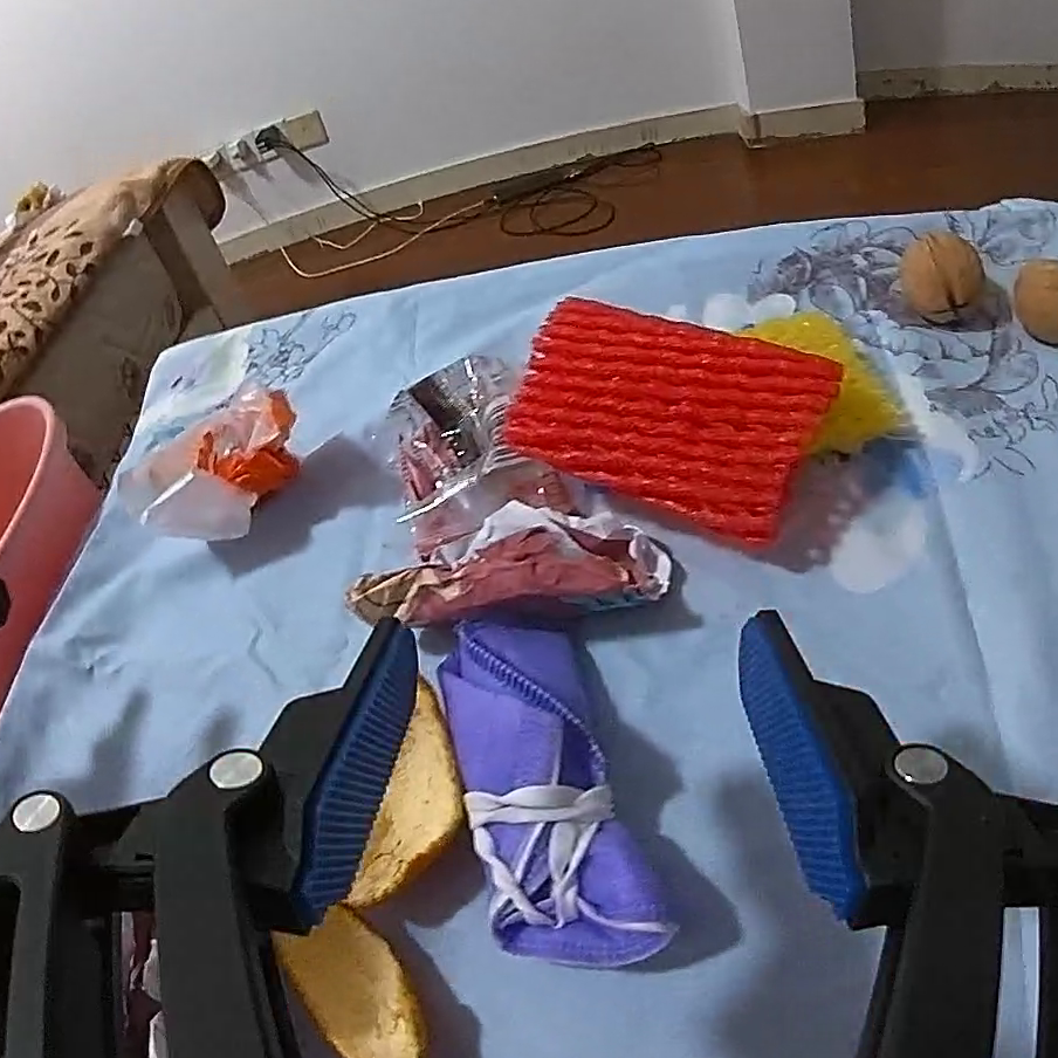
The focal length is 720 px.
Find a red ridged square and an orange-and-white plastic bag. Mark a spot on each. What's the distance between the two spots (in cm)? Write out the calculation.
Red ridged square: pixel (695, 423), depth ≈ 20.8 cm
Orange-and-white plastic bag: pixel (201, 481), depth ≈ 24.2 cm
Difference across the image ≈ 17.5 cm
Depth difference = 24.2 - 20.8 = 3.4 cm
Total distance = sqrt(difference across the image^2 + depth difference^2) = sqrt(17.5^2 + 3.4^2) = 17.8 cm
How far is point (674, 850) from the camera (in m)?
0.156
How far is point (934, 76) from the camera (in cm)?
163.0
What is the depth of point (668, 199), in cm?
146.0
